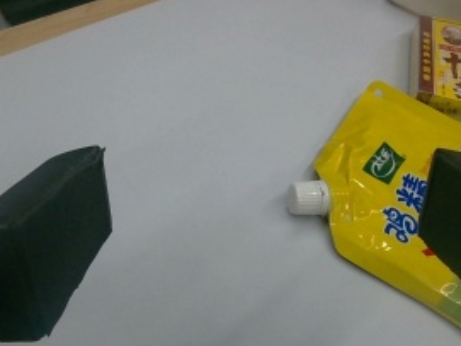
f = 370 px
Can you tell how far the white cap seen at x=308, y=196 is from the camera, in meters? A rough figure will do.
0.22 m, roughly.
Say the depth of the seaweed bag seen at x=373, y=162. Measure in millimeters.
The camera is 243 mm from the seaweed bag seen at x=373, y=162.
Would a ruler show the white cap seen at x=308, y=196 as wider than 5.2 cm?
nope
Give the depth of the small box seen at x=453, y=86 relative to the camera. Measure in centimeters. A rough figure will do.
Approximately 28 cm.
